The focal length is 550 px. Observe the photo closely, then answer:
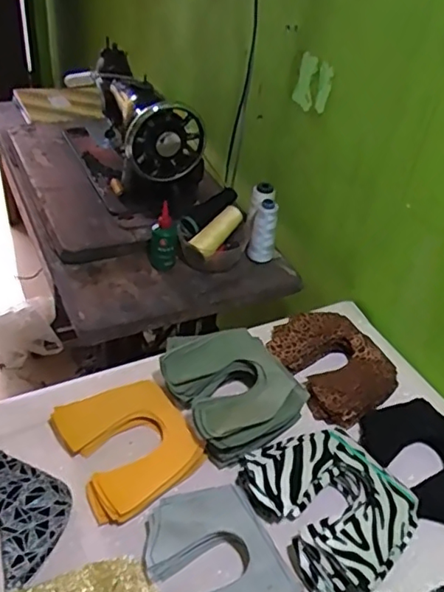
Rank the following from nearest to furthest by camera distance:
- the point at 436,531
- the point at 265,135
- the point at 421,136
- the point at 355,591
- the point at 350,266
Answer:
the point at 355,591 → the point at 436,531 → the point at 421,136 → the point at 350,266 → the point at 265,135

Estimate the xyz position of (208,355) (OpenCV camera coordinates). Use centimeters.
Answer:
(-1.7, 7.6, 70.4)

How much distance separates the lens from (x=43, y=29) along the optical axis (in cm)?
233.8

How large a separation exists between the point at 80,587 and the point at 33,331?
3.764 feet

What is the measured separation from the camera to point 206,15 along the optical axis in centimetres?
114.1

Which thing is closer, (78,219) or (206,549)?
(206,549)

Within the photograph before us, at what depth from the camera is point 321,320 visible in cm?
80.9

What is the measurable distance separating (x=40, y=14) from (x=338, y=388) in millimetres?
2233

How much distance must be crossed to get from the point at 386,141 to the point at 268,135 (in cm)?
30.8

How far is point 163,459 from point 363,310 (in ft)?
1.403

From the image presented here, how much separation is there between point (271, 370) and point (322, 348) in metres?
0.126

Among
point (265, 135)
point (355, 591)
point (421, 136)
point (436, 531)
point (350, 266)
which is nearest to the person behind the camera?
point (355, 591)

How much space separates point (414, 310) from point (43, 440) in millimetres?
522

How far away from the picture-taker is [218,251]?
36.44 inches

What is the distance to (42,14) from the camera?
7.539ft

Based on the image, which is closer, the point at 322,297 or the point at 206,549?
the point at 206,549

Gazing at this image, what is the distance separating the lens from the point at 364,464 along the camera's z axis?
2.052 feet

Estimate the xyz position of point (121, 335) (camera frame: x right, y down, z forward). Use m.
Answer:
(-0.150, 0.058, 0.832)

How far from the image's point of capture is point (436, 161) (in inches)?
27.53

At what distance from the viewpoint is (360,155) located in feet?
2.736

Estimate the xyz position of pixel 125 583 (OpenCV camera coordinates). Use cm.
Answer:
(-9.3, 27.8, 54.1)

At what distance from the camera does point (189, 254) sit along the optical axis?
0.929 metres
